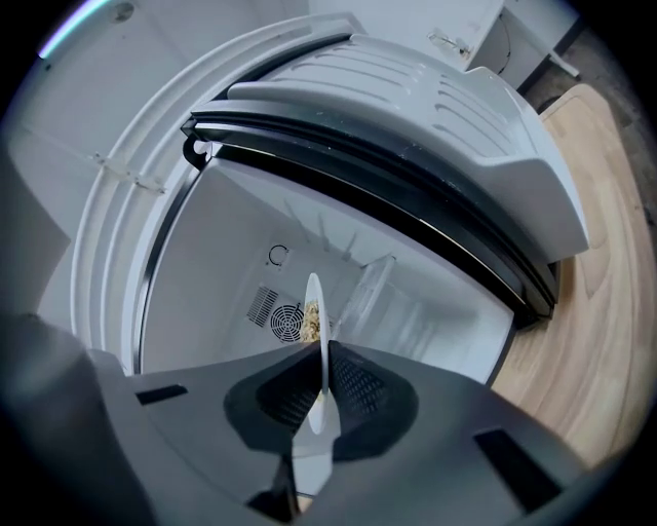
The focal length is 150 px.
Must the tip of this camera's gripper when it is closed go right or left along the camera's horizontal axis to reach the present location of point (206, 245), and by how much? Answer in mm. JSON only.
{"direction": "left", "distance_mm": 167}

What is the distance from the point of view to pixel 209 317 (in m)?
0.25

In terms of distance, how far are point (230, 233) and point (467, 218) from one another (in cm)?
28.9

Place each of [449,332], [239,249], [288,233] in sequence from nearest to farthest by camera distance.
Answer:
[449,332]
[239,249]
[288,233]

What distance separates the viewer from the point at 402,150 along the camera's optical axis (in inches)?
3.00

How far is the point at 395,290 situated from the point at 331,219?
23.9 centimetres

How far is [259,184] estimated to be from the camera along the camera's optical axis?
143 millimetres

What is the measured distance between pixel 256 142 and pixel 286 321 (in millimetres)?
313

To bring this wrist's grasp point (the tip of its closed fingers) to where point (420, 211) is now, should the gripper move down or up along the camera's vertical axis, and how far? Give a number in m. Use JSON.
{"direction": "up", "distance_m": 0.091}

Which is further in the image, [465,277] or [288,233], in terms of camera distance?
[288,233]

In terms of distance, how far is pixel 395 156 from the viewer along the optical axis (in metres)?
0.08

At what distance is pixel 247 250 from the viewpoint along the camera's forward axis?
0.976 feet

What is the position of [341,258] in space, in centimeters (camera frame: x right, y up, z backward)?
(2.3, 1.3, -29.8)

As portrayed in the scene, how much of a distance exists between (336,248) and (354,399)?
19.8 cm

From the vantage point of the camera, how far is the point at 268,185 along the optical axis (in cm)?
13.9

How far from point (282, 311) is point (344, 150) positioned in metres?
0.31

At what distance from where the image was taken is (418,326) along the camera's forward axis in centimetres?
28.7

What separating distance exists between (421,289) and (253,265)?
13.12 inches

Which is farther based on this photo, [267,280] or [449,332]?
[267,280]

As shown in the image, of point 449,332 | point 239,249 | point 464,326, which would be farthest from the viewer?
point 239,249

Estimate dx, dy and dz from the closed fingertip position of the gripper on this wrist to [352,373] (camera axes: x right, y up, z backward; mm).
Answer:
(20, -7, 32)

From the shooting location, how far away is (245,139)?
99 millimetres

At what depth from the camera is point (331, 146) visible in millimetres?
86

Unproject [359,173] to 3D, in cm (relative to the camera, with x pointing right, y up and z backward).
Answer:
(2.0, 6.1, -9.4)

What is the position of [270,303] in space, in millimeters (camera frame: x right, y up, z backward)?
(-130, -85, -325)

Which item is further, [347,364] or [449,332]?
[449,332]

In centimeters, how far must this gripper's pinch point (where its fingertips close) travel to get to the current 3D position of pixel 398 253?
10.7
